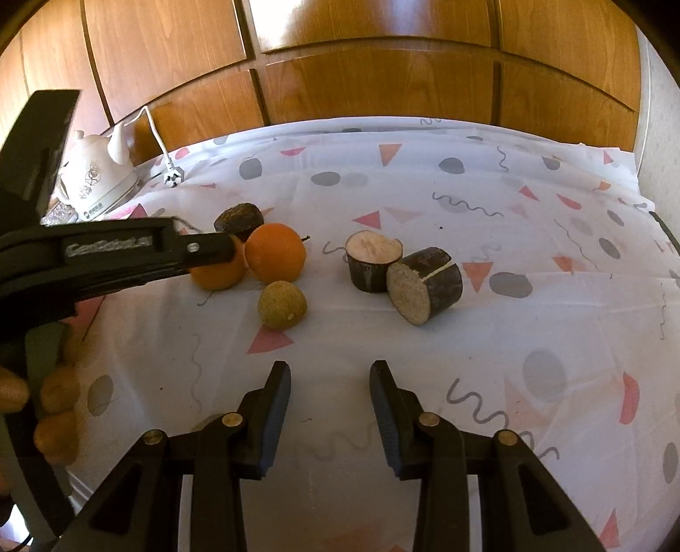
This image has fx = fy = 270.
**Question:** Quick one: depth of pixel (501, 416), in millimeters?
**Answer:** about 96 mm

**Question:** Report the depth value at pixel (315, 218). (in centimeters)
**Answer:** about 22.4 cm

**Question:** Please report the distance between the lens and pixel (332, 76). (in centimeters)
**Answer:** about 34.5 cm

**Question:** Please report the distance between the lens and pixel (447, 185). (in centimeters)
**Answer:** about 24.6 cm

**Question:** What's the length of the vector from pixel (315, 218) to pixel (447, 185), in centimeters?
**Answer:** about 13.7 cm

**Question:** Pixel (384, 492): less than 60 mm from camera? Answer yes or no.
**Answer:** no

